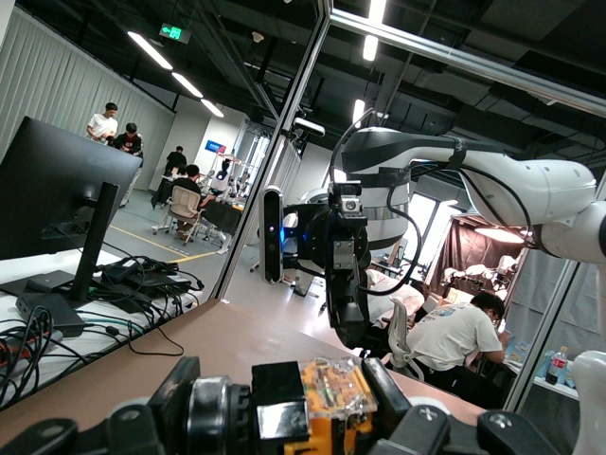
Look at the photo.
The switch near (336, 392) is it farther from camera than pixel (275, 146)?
no

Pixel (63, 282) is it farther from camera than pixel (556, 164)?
yes

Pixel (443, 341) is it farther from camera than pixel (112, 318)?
yes

